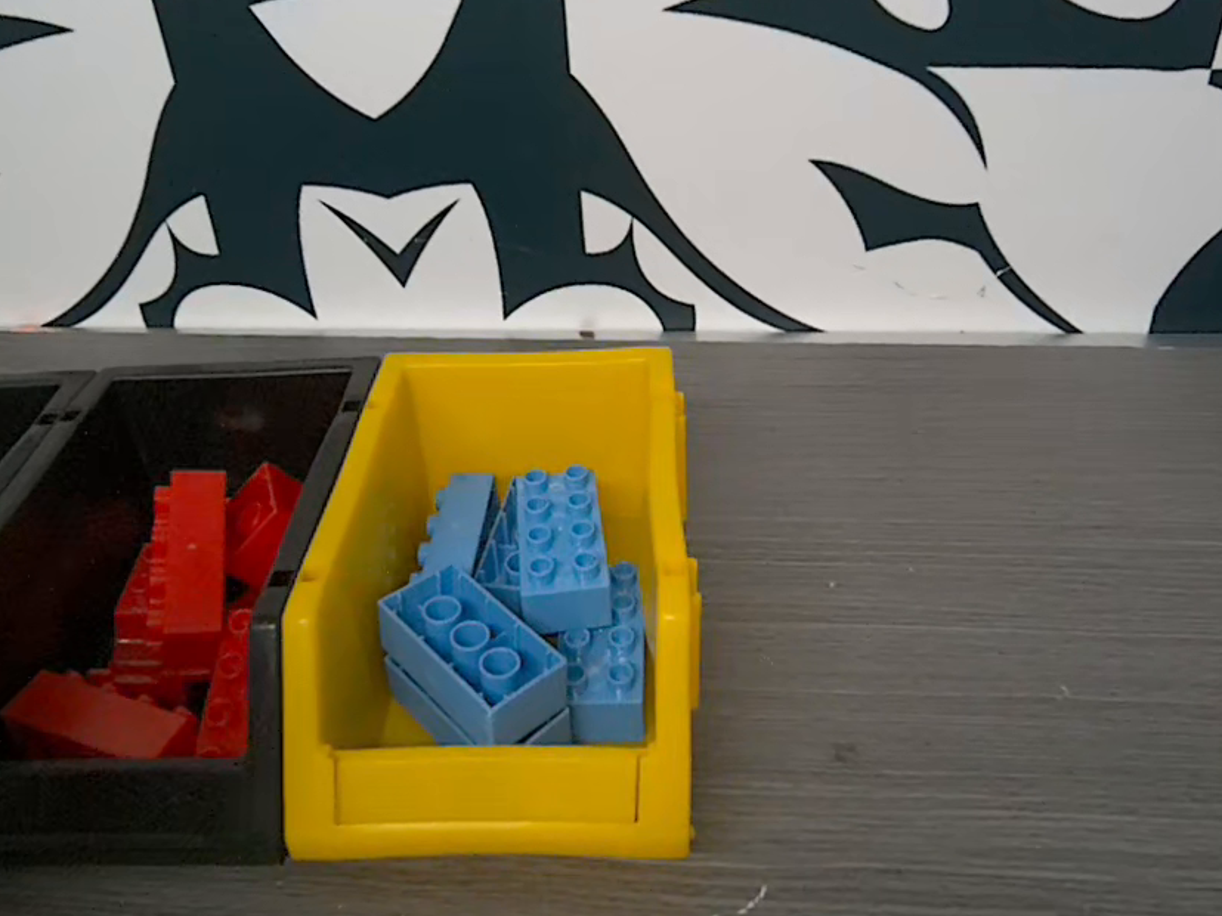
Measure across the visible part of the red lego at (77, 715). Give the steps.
Real size ≈ 6.3 cm
Edge pixels: (3, 713), (191, 719)
Apparent size = √((191 − 3)² + (719 − 713)²) = 188 px
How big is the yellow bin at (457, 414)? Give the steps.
Real size ≈ 18.2 cm
Edge pixels: (490, 354), (492, 852)
Apparent size = √((492 − 490)² + (852 − 354)²) = 498 px
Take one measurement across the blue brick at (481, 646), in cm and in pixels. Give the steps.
Real size ≈ 3.7 cm
Edge pixels: (429, 695), (514, 615)
Apparent size = √((514 − 429)² + (695 − 615)²) = 117 px
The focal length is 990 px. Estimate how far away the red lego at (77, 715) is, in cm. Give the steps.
Distance = focal length × real size / apparent size = 990 × 6.3 / 188 = 33.2 cm
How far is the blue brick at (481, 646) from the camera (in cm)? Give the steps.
Distance = focal length × real size / apparent size = 990 × 3.7 / 117 = 31.3 cm
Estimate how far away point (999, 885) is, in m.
0.306
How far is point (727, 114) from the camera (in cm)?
52.6
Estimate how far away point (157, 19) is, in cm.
54.4
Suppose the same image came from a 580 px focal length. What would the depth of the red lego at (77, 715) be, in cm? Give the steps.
Distance = focal length × real size / apparent size = 580 × 6.3 / 188 = 19.4 cm
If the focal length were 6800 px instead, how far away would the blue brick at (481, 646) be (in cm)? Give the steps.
Distance = focal length × real size / apparent size = 6800 × 3.7 / 117 = 215.0 cm
